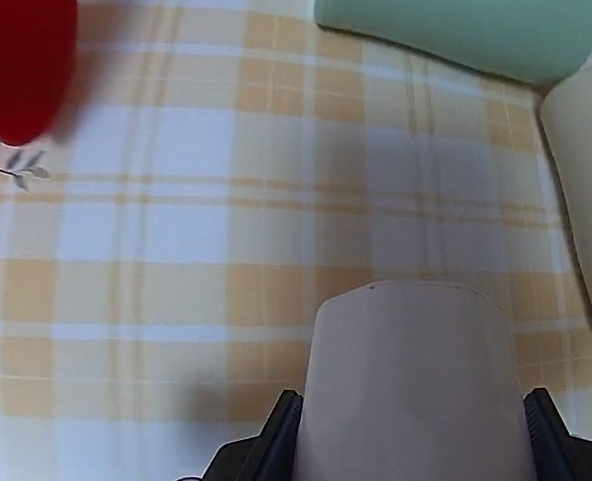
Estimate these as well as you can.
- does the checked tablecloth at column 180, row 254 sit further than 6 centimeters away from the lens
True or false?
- True
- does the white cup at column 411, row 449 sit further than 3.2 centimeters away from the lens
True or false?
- True
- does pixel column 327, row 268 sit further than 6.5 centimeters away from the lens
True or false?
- True
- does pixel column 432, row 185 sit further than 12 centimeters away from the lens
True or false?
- True
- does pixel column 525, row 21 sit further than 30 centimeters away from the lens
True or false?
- False
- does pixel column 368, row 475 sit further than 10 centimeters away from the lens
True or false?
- False
